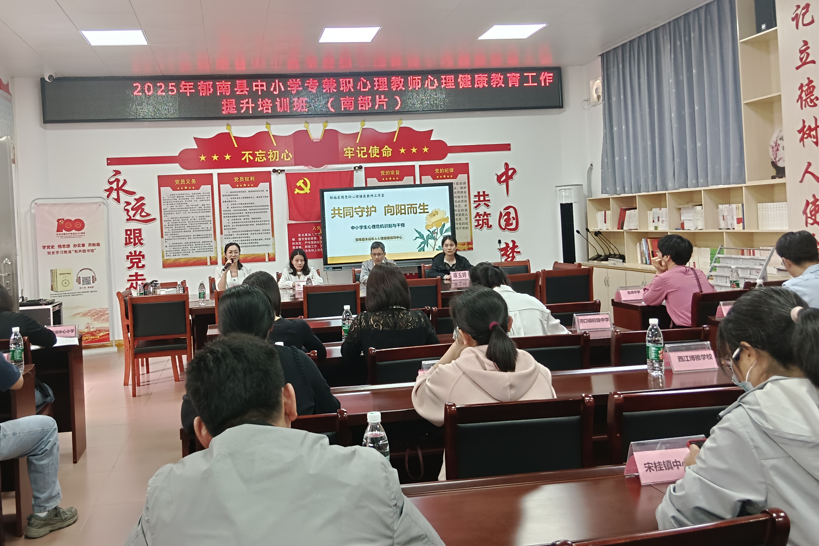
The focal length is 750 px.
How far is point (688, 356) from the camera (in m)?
2.963
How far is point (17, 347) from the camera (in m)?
3.772
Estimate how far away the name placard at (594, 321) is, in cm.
416.5
